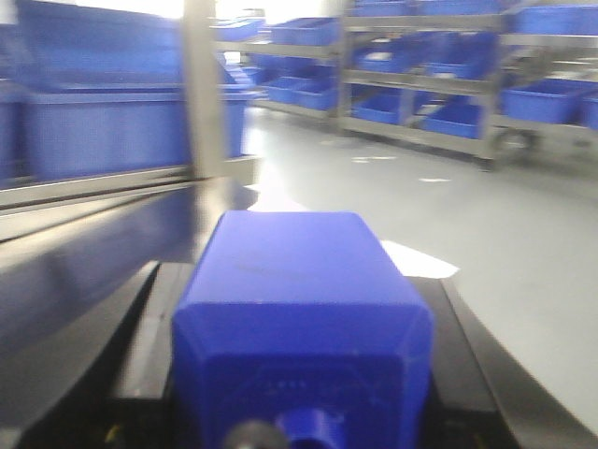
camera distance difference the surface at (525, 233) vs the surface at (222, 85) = 48.1 in
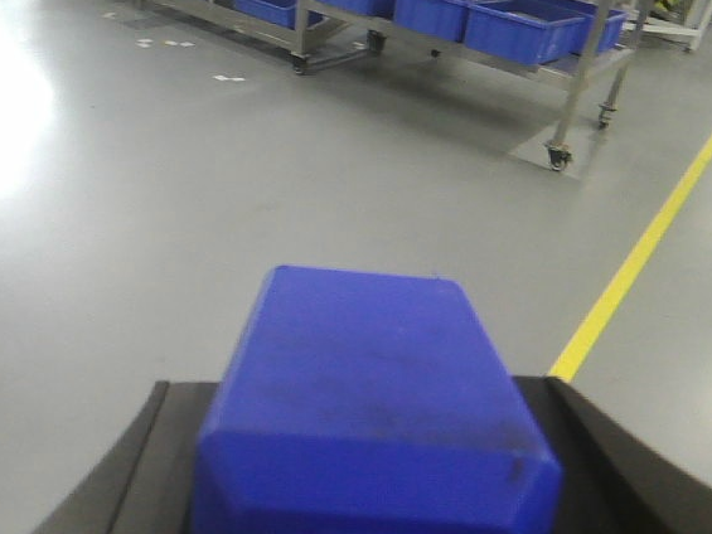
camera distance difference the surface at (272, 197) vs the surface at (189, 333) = 23.1 in
